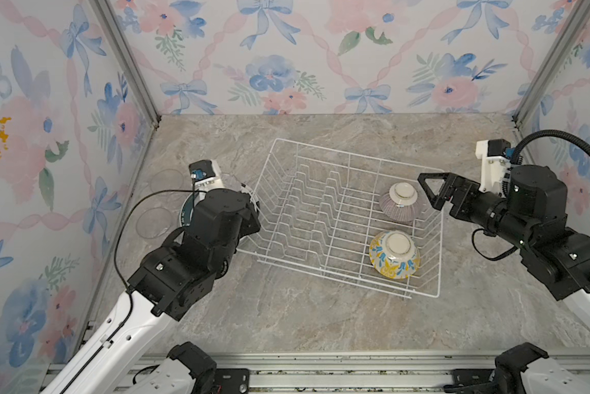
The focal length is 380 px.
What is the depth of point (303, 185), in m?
1.037
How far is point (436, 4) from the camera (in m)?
0.972
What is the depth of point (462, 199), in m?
0.611
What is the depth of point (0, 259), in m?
0.643
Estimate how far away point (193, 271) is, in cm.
49.1
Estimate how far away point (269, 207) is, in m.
0.975
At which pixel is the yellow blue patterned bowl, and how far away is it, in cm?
(394, 254), 85.5 cm
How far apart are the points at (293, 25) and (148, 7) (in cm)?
37.1
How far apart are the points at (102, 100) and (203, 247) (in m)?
0.680
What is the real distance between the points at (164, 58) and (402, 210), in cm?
78.1
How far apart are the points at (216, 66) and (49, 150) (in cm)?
49.3
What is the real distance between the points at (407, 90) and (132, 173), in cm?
87.6
